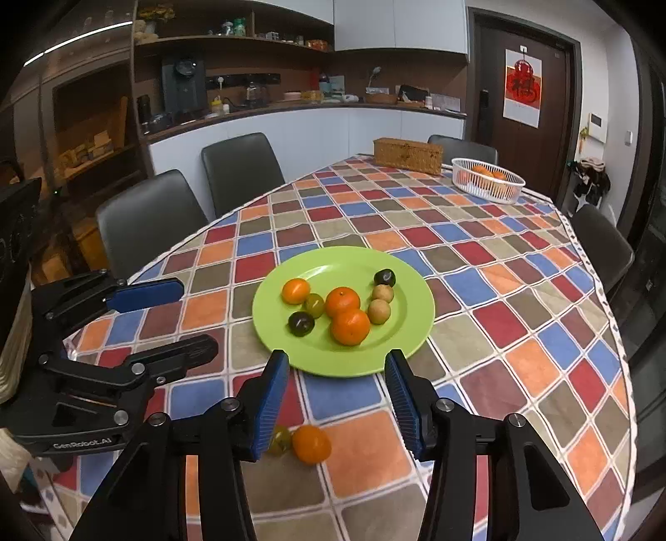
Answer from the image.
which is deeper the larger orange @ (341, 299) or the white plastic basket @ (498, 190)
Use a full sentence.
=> Comparing how far the larger orange @ (341, 299) and the white plastic basket @ (498, 190) are from the camera, the farther is the white plastic basket.
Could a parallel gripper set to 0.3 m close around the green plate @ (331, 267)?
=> yep
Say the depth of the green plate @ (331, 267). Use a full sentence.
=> The green plate @ (331, 267) has a depth from the camera of 37 cm.
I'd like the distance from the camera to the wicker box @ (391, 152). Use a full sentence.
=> The estimated depth of the wicker box @ (391, 152) from the camera is 82 cm.
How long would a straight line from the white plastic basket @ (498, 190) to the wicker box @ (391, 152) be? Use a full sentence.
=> The distance from the white plastic basket @ (498, 190) to the wicker box @ (391, 152) is 40 cm.
